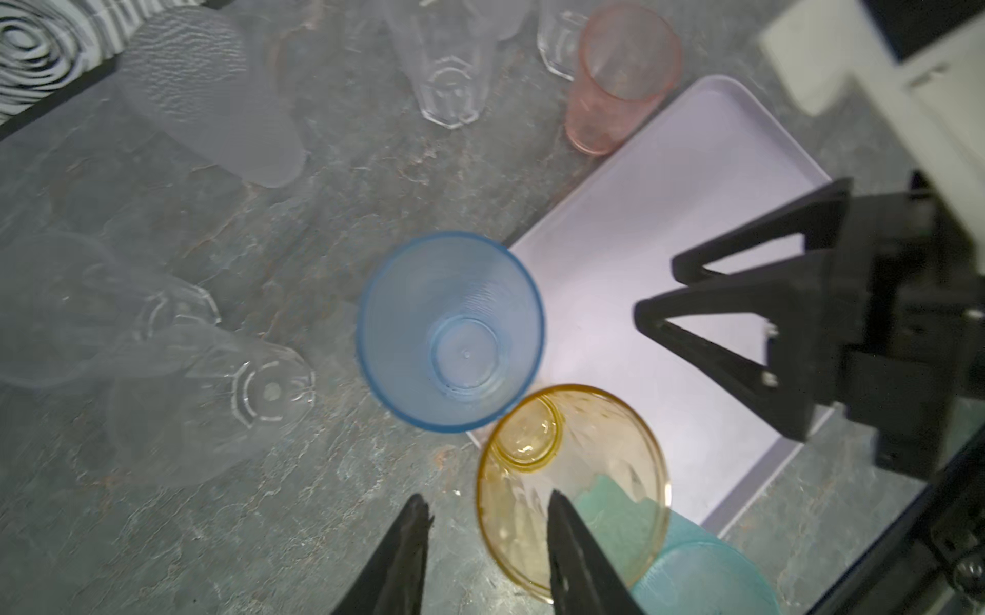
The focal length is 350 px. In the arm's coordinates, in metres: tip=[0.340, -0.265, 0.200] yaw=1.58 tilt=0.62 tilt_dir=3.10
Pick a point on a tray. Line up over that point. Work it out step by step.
Tray: pixel (713, 165)
Spot straight below the gripper: (477, 418)
Error right in the picture ≈ 0.219 m
Error up in the picture ≈ 0.211 m
Picture right, in the arm's axes = (cos(yaw), sin(yaw)) = (cos(1.58), sin(1.58)) = (-0.009, 1.000)
Picture up, in the arm's axes = (-sin(yaw), cos(yaw)) = (-1.000, -0.009)
Move = error right * picture right + error up * picture up = 0.219 * (-0.009, 1.000) + 0.211 * (-1.000, -0.009) = (-0.213, 0.217) m
New position = tip + move = (0.340, -0.265) + (-0.213, 0.217) = (0.127, -0.048) m
Distance to move = sqrt((-0.213)^2 + 0.217^2) = 0.304 m
Already lined up (within 0.02 m)? 0.304 >= 0.02, so no
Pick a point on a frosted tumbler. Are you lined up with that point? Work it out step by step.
Frosted tumbler: pixel (193, 80)
Spot straight below the gripper: (477, 418)
Error right in the picture ≈ -0.184 m
Error up in the picture ≈ 0.211 m
Picture right, in the arm's axes = (cos(yaw), sin(yaw)) = (cos(1.58), sin(1.58)) = (-0.009, 1.000)
Picture up, in the arm's axes = (-sin(yaw), cos(yaw)) = (-1.000, -0.009)
Move = error right * picture right + error up * picture up = -0.184 * (-0.009, 1.000) + 0.211 * (-1.000, -0.009) = (-0.209, -0.186) m
New position = tip + move = (0.340, -0.265) + (-0.209, -0.186) = (0.131, -0.451) m
Distance to move = sqrt((-0.209)^2 + (-0.186)^2) = 0.280 m
Lined up (within 0.02 m)? 0.280 >= 0.02, so no
